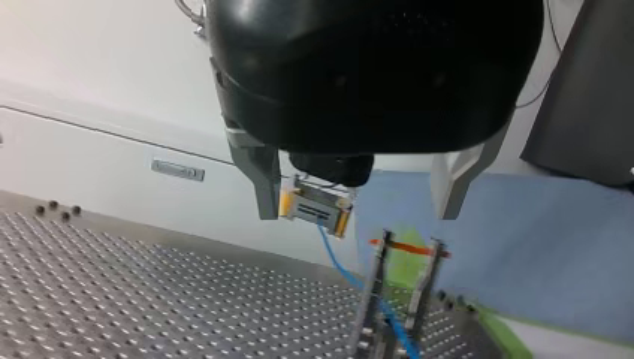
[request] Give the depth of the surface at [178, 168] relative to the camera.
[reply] 1041 mm, roughly.
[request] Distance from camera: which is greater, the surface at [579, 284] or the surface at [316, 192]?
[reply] The surface at [579, 284] is further away.
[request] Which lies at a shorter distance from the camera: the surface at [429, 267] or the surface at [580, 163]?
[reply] The surface at [429, 267], I think.
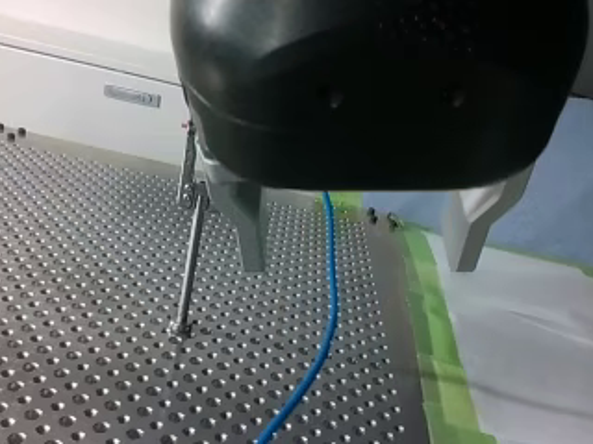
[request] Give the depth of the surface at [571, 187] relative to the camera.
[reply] 1024 mm, roughly.
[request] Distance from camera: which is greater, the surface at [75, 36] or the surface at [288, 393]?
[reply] The surface at [75, 36] is further away.
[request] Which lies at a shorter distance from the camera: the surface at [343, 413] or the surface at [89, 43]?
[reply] The surface at [343, 413], I think.
